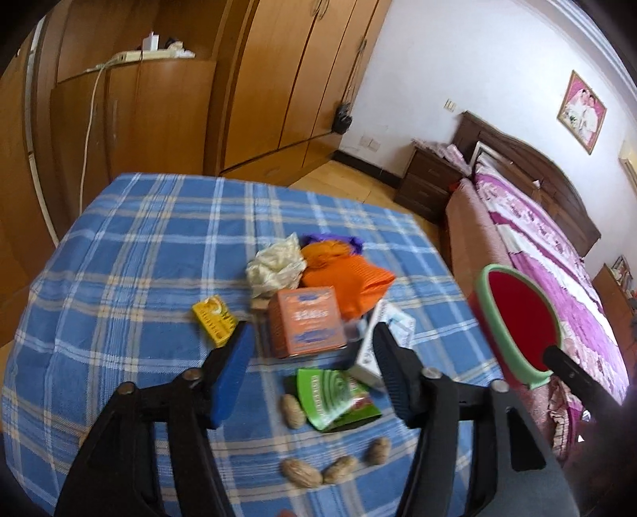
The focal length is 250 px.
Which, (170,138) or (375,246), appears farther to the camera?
(170,138)

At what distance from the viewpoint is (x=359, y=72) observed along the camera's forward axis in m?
1.45

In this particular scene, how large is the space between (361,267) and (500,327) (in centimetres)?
23.1

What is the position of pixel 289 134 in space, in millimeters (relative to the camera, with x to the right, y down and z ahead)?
(-130, -653, 1114)

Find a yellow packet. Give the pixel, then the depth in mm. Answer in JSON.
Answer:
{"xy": [215, 318], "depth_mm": 181}

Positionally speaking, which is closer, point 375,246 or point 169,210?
point 169,210

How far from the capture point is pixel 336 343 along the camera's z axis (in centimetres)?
17.0

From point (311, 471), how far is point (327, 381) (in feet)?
0.24

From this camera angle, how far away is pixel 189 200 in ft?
0.99

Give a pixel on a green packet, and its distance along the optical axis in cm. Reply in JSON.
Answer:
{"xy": [332, 397], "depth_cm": 17.0}

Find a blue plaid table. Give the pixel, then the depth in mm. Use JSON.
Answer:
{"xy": [139, 246], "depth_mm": 222}

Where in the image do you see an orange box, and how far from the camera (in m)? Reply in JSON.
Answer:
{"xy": [304, 320], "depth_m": 0.168}

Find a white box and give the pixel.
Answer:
(370, 358)

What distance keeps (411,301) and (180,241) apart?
285mm

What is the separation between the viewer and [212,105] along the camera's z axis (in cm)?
62.9

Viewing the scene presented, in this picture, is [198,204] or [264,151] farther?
[264,151]

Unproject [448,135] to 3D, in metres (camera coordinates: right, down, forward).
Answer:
(1.142, -1.088, 1.656)

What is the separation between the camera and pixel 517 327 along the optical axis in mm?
388

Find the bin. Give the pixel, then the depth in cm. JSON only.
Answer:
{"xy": [517, 318], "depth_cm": 38.7}

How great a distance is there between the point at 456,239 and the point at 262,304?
4.488ft

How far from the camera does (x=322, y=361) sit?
19.9 centimetres

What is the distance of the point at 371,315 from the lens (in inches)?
8.90

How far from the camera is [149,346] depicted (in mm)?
158
